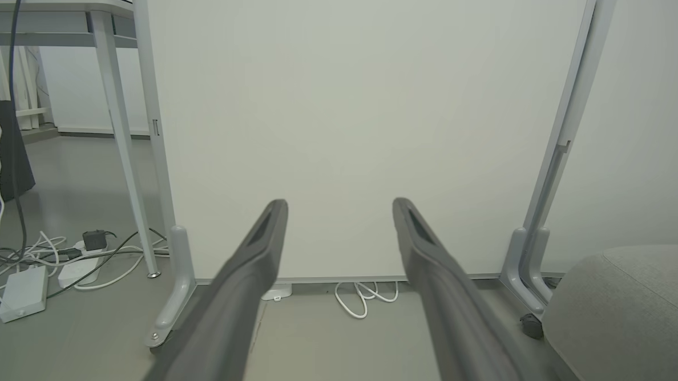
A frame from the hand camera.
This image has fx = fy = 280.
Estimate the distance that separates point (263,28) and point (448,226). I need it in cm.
approx. 67.4 cm
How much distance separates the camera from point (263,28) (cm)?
approx. 57.6 cm
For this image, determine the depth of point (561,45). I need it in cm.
approx. 61.8 cm
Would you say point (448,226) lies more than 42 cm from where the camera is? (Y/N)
Y
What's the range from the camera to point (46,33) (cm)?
approx. 72.4 cm
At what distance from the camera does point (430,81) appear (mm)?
approx. 633 mm
